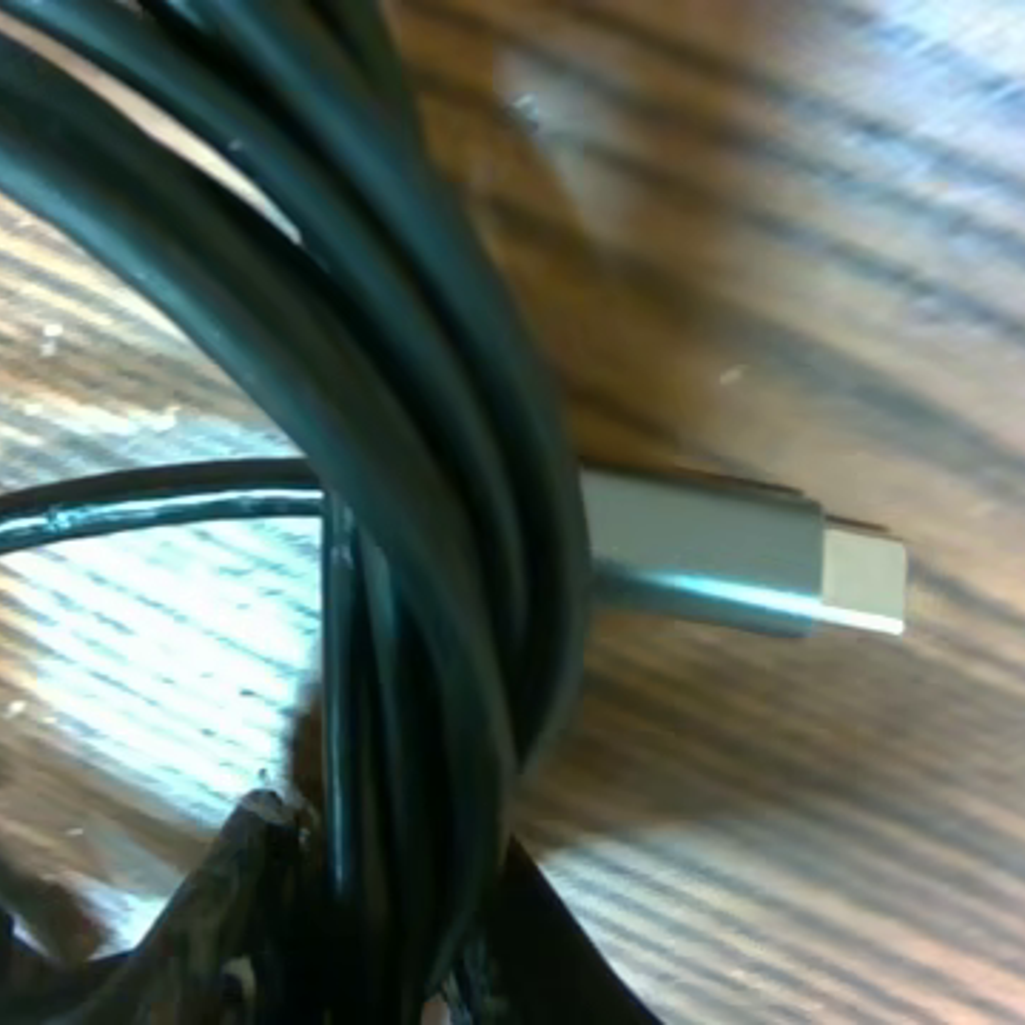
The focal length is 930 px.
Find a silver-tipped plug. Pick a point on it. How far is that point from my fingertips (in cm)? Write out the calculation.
Where the fingertips would meet: pixel (391, 848), depth ≈ 9.5 cm
Silver-tipped plug: pixel (747, 559), depth ≈ 7.5 cm
Ahead = object depth - fingertip depth = 7.5 - 9.5 = -2.0 cm
Right of the fingertips ≈ 2.9 cm
Down from the fingertips ≈ -3.1 cm
Total distance = √(ahead² + right² + down²) = √((-2.0)² + 2.9² + (-3.1)²) = 4.7 cm
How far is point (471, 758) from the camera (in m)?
0.071
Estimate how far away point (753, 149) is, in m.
0.067
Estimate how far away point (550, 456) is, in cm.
6.7
